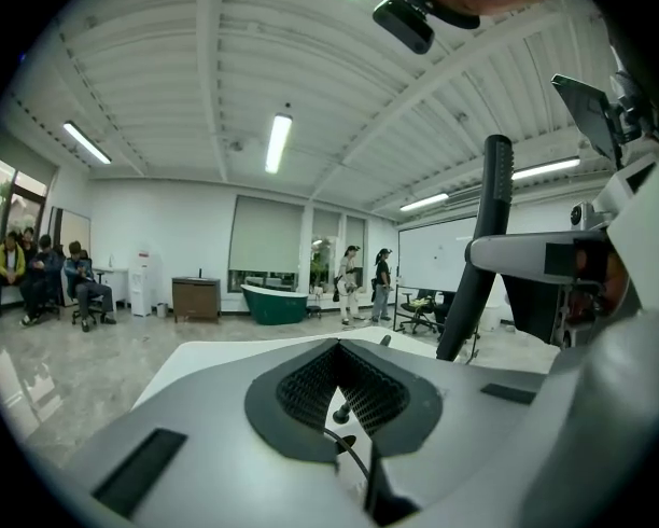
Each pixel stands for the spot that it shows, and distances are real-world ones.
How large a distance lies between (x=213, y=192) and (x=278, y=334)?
10.064 ft

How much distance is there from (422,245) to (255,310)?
111.43 inches

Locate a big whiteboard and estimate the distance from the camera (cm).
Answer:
[432,255], 189.2 cm

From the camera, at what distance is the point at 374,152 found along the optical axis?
213.3 cm

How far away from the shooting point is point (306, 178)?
3.041 m

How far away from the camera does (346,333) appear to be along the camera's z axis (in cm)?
118.1

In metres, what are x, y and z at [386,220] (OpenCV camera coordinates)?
(1.726, -1.338, 4.706)

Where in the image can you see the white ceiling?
[152,72]

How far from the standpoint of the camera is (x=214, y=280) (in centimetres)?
246.6

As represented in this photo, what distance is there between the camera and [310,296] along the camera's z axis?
12.173 ft

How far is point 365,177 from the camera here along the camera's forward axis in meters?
2.862

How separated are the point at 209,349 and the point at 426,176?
3.722 meters

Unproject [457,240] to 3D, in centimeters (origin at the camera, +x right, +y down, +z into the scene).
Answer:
(149.4, -26.7, 159.3)

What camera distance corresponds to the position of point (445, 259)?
173.0cm

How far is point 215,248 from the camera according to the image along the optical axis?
290.9 cm

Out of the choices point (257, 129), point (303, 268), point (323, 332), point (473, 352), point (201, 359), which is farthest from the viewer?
point (303, 268)

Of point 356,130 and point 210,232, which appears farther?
point 210,232

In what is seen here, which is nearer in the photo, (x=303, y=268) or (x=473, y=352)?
(x=473, y=352)

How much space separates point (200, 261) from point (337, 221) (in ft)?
10.654
